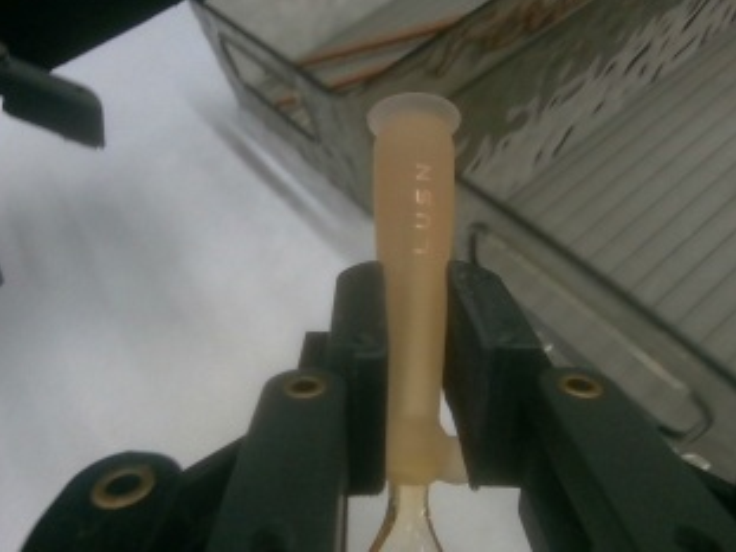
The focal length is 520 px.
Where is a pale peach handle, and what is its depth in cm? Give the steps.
Location: (412, 119)
Edges: (414, 93), (414, 484)
Span in pixels = 484 − 93 = 391 px
Physical span ≈ 7.8 cm
Distance = focal length × physical span ÷ span in pixels = 520 × 7.8 ÷ 391 = 10.4 cm
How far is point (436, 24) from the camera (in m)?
0.329
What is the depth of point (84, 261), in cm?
27.4
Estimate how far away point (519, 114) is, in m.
0.206
